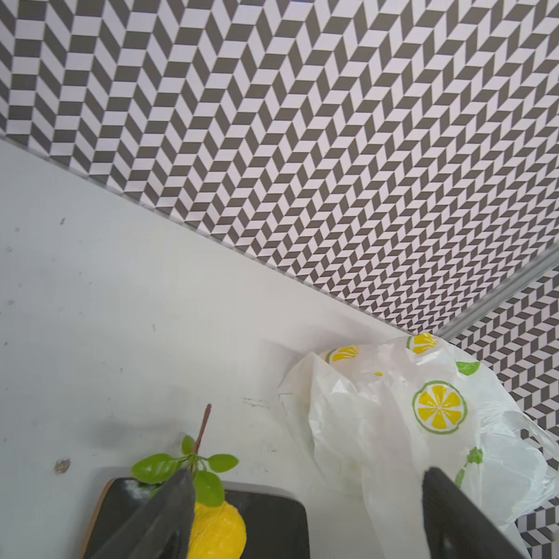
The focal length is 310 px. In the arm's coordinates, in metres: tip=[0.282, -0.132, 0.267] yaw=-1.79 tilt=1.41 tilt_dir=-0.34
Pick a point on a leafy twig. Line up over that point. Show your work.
Leafy twig: pixel (209, 489)
Where the gripper would land: below the image
Offset right in the image ≈ 0.048 m
Offset up in the image ≈ 0.073 m
Image right, in the arm's axes = (cos(yaw), sin(yaw)) = (cos(-1.79), sin(-1.79)) = (-0.217, -0.976)
Image up, in the arm's axes = (-sin(yaw), cos(yaw)) = (0.976, -0.217)
Move = offset right · image right + offset up · image up = 0.048 · (-0.217, -0.976) + 0.073 · (0.976, -0.217) = (0.061, -0.063) m
Goal = tip + move = (0.282, -0.132) + (0.061, -0.063) = (0.343, -0.195) m
Length of the move = √(0.061² + (-0.063)²) = 0.088 m
Lined up before the move (within 0.02 m)? 0.088 ≥ 0.02, so no
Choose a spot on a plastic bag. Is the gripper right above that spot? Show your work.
Plastic bag: pixel (378, 425)
Where the gripper would land: below the image
Offset right in the image ≈ 0.196 m
Offset up in the image ≈ 0.147 m
Image right, in the arm's axes = (cos(yaw), sin(yaw)) = (cos(-1.79), sin(-1.79)) = (-0.217, -0.976)
Image up, in the arm's axes = (-sin(yaw), cos(yaw)) = (0.976, -0.217)
Move = offset right · image right + offset up · image up = 0.196 · (-0.217, -0.976) + 0.147 · (0.976, -0.217) = (0.101, -0.223) m
Goal = tip + move = (0.282, -0.132) + (0.101, -0.223) = (0.383, -0.355) m
Length of the move = √(0.101² + (-0.223)²) = 0.245 m
Lined up (within 0.02 m)? 0.245 ≥ 0.02, so no
